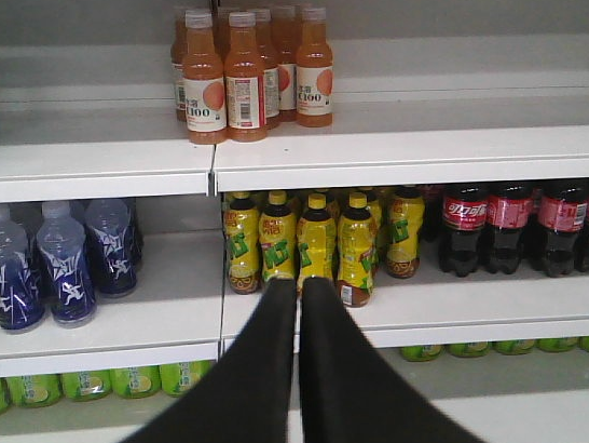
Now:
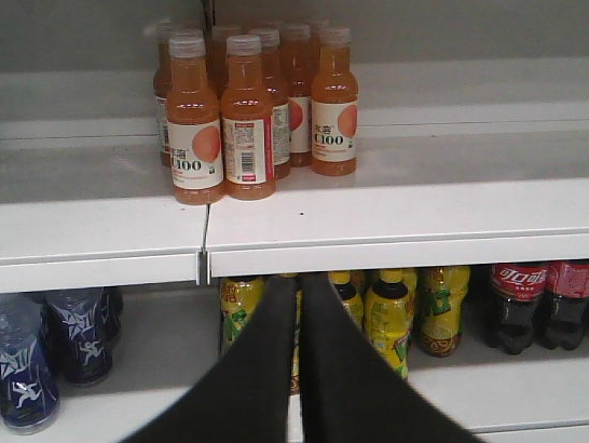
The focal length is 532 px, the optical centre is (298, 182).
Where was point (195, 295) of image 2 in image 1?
[202, 236]
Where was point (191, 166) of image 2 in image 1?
[202, 113]
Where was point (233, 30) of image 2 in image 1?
[234, 10]
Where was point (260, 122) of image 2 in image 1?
[255, 79]
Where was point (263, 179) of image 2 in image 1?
[257, 125]
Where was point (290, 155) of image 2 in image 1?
[279, 110]
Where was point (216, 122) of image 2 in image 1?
[221, 79]
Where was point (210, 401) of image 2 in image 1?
on the gripper
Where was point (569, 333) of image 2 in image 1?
[506, 259]
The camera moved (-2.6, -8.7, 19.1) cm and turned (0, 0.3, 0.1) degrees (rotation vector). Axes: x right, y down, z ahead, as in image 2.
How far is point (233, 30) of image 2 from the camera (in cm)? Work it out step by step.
Match in image 1: (234, 10)
Lens distortion: small
With the camera's turn undone = (234, 10) rotated by (0, -0.3, -0.1) degrees = (231, 10)
Disparity in y = 10 - 30 = -20 px
Pixels from centre = 10 - 182 = -172 px
Depth = (focal length · move down - pixels from centre · move ahead) / disparity = (532 · (-8.7) - (-172) · 19.1) / (-20) = (-4628.4 - (-3285.2)) / (-20) = -1343.2 / (-20) = 67.2 cm
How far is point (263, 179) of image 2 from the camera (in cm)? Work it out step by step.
Match in image 1: (257, 125)
Lens distortion: small
With the camera's turn undone = (257, 125) rotated by (0, -0.3, -0.1) degrees = (254, 125)
Disparity in y = 125 - 179 = -54 px
Pixels from centre = 125 - 182 = -57 px
Depth = (focal length · move down - pixels from centre · move ahead) / disparity = (532 · (-8.7) - (-57) · 19.1) / (-54) = (-4628.4 - (-1088.7)) / (-54) = -3539.7 / (-54) = 65.5 cm
